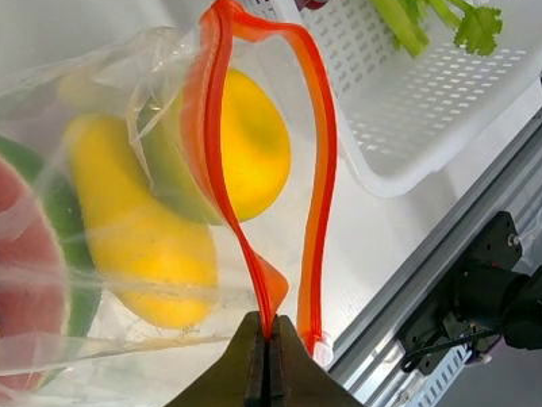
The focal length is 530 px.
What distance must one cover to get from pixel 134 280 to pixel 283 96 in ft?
0.601

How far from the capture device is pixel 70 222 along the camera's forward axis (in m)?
0.274

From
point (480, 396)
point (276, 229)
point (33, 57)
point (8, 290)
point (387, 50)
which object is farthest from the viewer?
point (480, 396)

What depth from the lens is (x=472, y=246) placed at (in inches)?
21.90

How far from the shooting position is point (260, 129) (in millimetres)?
243

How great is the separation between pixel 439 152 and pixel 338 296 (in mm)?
165

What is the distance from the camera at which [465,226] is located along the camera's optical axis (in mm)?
556

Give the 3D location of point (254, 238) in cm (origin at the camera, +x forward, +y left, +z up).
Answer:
(41.0, 1.2, -2.8)

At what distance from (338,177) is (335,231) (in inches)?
1.83

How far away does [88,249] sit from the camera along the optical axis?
0.905 ft

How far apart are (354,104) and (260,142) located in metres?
0.218

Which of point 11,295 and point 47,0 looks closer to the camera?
point 11,295

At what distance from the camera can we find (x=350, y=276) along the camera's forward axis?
47.1cm

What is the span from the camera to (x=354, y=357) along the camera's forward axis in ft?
1.593

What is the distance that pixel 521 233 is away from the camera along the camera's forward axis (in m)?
0.614

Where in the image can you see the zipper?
(318, 103)

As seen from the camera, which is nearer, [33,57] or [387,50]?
[33,57]

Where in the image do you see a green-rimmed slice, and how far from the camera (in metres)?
[4,195], 0.268 metres

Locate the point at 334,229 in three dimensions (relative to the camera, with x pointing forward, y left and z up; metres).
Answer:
(0.454, -0.055, -0.023)
